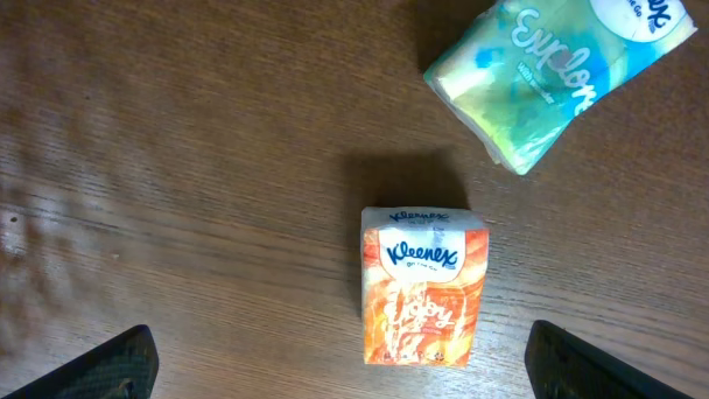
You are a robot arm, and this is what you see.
How far does the hand have to reach forward to get level with the green packet near [546, 53]?
Answer: Approx. 0.067 m.
What's the lateral misalignment of the green packet near [546, 53] relative to the jaws?
Answer: Roughly 0.069 m right.
From fingertips to the orange packet near [425, 243], what's the distance?
Answer: The orange packet near [425, 243] is 0.072 m away.
